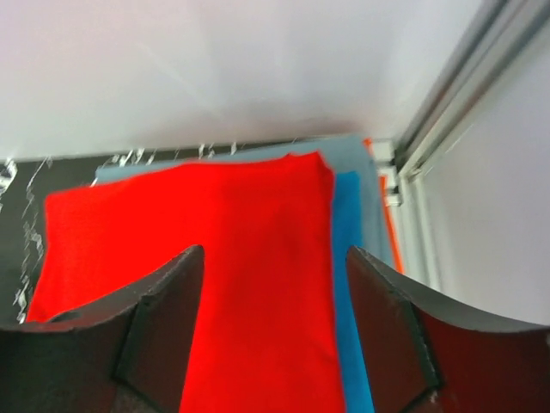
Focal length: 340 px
Q: How far is the fingertip position from the red cloth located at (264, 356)?
A) 4 inches
B) 2 inches
A: A
